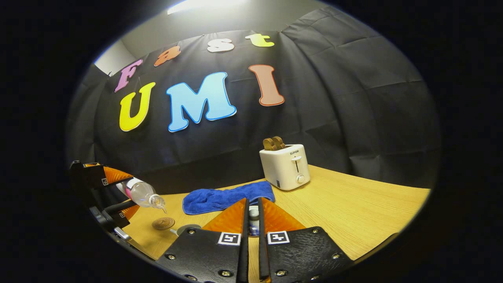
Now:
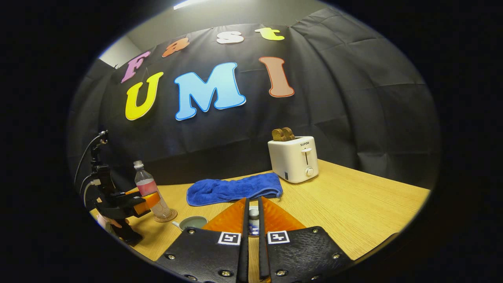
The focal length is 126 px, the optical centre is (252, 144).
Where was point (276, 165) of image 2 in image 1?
[268, 173]
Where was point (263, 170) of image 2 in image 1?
[255, 179]
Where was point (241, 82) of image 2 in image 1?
[231, 92]
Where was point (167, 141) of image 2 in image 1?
[162, 152]
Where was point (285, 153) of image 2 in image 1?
[276, 162]
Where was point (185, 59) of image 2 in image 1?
[177, 69]
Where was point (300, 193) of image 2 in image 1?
[291, 200]
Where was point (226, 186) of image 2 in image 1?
[220, 195]
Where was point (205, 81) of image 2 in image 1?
[196, 91]
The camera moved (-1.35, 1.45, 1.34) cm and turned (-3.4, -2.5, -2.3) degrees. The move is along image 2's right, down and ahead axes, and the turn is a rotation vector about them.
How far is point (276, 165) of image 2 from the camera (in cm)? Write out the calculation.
Match in image 1: (268, 173)
Lens distortion: small
Corrected for the turn = (268, 173) rotated by (3.4, 2.5, 2.3) degrees = (272, 166)
Disparity in x = 272 - 276 = -4 px, too small to triangulate
Estimated depth ≈ 52.9 cm
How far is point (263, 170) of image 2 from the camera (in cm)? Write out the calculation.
Match in image 1: (255, 179)
Lens distortion: too large to triangulate
Estimated depth ≈ 65.6 cm
